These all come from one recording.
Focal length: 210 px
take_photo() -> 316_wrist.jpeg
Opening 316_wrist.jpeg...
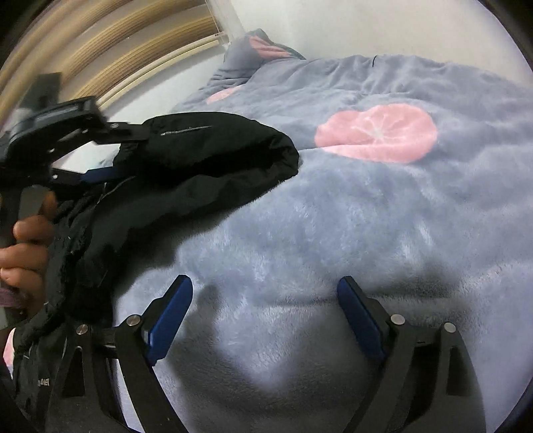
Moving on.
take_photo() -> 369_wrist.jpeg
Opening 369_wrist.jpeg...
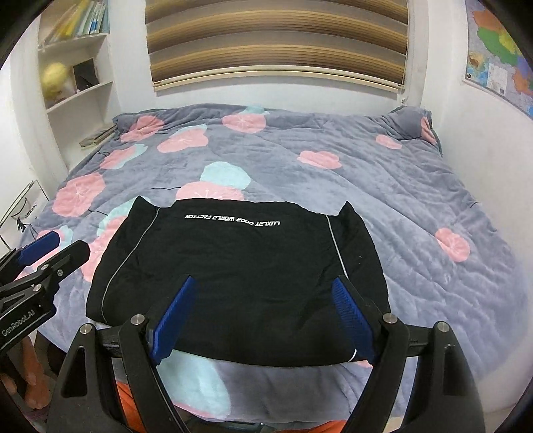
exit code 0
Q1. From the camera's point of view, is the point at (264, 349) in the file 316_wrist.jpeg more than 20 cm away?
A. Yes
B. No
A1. B. No

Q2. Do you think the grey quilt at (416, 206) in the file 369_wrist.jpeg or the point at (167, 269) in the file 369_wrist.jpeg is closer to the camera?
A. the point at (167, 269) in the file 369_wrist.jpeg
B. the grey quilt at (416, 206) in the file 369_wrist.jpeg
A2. A. the point at (167, 269) in the file 369_wrist.jpeg

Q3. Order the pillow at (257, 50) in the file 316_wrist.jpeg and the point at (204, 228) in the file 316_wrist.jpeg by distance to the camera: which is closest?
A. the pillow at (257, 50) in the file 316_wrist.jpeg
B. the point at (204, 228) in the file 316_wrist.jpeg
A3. B. the point at (204, 228) in the file 316_wrist.jpeg

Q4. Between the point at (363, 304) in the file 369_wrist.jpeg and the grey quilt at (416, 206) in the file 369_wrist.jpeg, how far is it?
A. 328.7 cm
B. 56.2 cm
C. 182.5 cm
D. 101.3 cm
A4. B. 56.2 cm

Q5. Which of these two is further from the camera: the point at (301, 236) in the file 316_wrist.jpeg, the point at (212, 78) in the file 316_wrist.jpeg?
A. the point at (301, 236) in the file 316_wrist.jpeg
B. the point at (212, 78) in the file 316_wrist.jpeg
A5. B. the point at (212, 78) in the file 316_wrist.jpeg

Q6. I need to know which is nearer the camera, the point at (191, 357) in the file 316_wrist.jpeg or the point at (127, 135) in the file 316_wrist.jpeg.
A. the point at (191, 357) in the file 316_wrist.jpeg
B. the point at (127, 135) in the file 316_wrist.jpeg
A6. A. the point at (191, 357) in the file 316_wrist.jpeg

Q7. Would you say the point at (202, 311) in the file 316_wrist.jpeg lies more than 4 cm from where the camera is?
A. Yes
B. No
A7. A. Yes

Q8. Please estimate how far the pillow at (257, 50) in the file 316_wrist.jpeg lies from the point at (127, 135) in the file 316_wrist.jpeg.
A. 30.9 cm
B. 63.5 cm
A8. B. 63.5 cm

